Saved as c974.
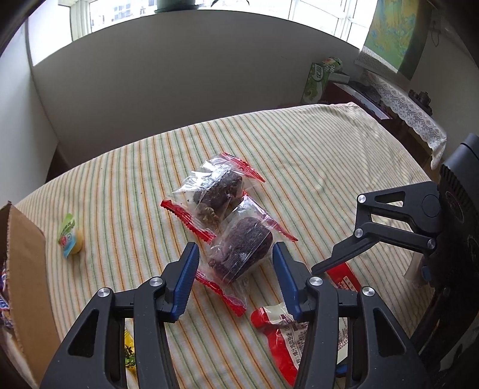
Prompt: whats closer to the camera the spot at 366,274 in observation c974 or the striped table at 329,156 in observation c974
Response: the spot at 366,274 in observation c974

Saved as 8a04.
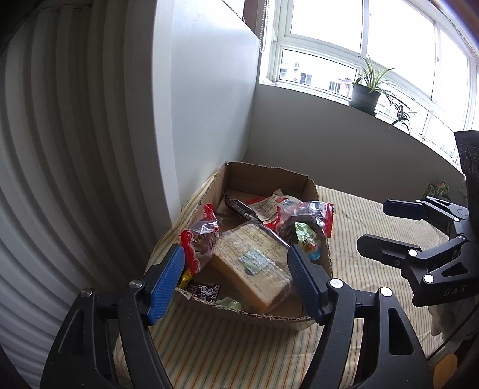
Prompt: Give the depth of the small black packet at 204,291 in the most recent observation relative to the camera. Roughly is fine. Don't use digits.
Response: nineteen centimetres

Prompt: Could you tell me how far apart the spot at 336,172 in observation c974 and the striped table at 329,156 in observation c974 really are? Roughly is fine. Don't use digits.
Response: three centimetres

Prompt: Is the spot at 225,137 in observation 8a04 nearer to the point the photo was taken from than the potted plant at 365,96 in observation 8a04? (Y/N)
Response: Y

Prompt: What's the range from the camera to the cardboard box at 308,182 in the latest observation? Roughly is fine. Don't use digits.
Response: thirty-two centimetres

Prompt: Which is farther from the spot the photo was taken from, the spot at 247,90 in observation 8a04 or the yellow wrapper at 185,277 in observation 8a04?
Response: the spot at 247,90 in observation 8a04

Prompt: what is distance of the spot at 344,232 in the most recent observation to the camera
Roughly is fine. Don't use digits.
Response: thirty centimetres

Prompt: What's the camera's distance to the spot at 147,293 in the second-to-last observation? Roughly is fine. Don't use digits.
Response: seven centimetres

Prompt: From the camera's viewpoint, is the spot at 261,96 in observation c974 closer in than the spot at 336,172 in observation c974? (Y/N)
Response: N

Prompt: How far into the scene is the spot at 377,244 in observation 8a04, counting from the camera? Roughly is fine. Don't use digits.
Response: ten centimetres

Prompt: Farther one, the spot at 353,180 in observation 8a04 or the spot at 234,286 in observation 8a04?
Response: the spot at 353,180 in observation 8a04

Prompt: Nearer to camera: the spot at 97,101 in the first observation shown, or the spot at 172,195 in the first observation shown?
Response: the spot at 172,195 in the first observation shown

